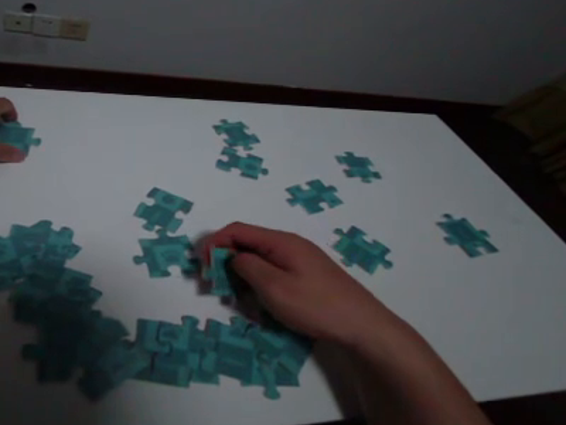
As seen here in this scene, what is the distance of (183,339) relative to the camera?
373 millimetres

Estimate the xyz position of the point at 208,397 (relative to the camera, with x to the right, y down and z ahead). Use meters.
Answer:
(-0.059, 0.174, 0.364)

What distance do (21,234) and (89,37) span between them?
1.148 m

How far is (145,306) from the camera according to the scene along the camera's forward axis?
1.222 ft

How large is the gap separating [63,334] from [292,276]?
0.179 meters

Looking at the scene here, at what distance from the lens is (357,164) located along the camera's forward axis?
0.611 m

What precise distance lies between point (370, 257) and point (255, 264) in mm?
188

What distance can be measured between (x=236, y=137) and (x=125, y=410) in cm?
37.3

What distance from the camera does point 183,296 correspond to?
396mm

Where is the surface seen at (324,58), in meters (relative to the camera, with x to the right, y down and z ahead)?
(0.178, -0.792, 1.737)

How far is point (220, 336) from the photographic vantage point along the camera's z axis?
38.9cm

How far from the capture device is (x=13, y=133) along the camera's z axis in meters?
0.401

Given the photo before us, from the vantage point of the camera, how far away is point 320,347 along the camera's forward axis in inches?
16.54

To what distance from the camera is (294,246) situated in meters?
0.371

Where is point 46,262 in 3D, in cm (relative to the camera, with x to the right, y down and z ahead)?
(-19.3, 6.0, 34.7)

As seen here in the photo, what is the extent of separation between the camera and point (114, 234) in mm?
397

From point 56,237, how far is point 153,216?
0.098 m
